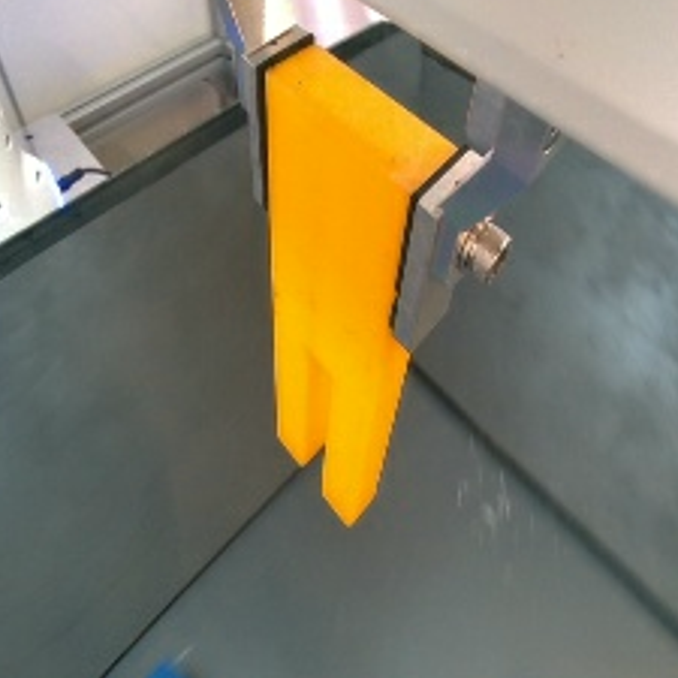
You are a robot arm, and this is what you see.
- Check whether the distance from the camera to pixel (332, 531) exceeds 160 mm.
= Yes
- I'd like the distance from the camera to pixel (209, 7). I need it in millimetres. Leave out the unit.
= 852
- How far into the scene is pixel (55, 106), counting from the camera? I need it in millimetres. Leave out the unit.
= 752
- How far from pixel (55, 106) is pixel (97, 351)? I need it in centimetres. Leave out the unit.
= 60.7
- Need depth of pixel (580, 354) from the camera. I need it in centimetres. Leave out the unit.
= 39.6
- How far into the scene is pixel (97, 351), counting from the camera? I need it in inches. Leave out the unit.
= 12.5
